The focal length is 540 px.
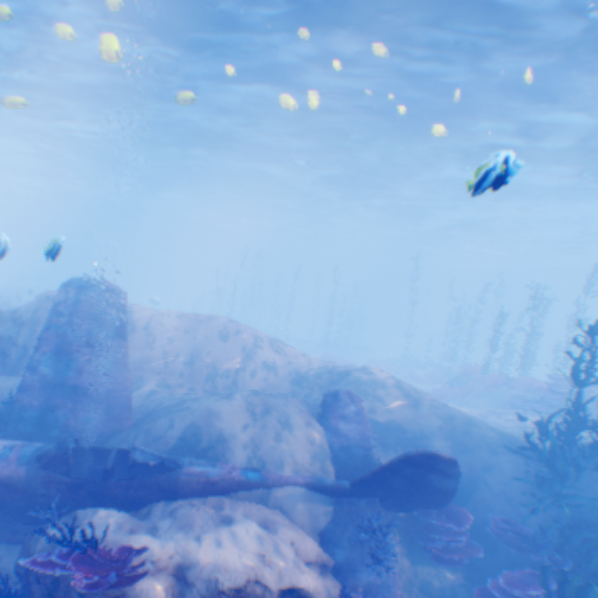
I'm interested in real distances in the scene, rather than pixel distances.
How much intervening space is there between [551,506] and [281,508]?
578 centimetres

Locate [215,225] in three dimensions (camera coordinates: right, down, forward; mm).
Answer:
(-12680, -10425, 80512)

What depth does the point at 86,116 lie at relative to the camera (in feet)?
104

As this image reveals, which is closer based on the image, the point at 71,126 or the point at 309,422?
the point at 309,422

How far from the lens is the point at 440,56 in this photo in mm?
19398

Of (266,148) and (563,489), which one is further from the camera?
(266,148)

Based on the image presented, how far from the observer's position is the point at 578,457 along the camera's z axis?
12.2 metres

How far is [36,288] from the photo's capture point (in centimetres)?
7221

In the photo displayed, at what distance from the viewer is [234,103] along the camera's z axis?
2631 cm

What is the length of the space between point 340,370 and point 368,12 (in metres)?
10.5

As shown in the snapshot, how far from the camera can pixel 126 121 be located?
1245 inches

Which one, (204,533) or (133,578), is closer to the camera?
(133,578)

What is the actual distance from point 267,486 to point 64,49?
20.7 m

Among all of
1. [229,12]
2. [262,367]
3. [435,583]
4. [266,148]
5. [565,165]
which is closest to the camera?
[435,583]

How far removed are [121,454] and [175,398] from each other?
300 centimetres

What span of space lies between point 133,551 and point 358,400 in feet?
20.9

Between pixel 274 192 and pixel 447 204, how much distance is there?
14.1 metres

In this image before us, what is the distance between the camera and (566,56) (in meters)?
18.5

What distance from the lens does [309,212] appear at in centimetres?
5576

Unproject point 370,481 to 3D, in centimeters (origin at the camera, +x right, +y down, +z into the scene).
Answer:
(126, 332, 958)

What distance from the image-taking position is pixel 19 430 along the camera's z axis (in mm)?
10504

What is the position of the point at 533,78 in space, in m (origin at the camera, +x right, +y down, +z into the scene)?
(7.73, -7.26, 20.27)

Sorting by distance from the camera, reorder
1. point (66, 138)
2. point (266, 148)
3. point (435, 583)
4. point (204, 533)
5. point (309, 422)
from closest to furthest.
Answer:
point (204, 533) < point (435, 583) < point (309, 422) < point (266, 148) < point (66, 138)
